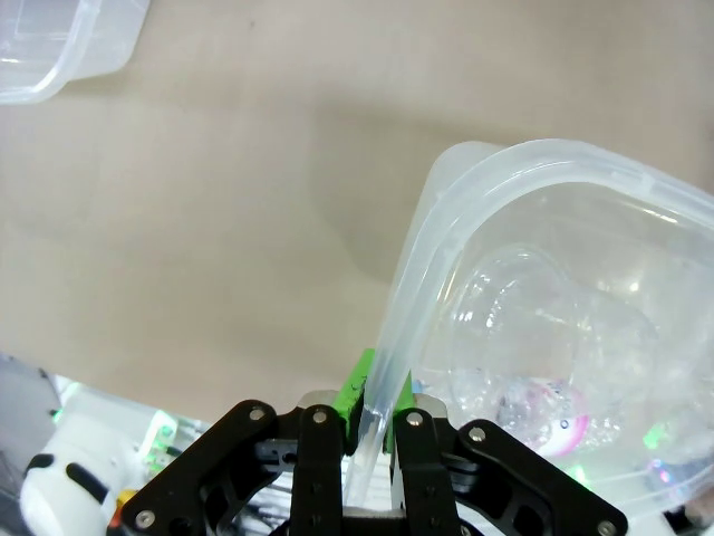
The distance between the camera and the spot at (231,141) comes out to 26 centimetres.
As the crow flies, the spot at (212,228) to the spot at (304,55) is 14 centimetres.
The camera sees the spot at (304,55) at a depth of 24 centimetres.
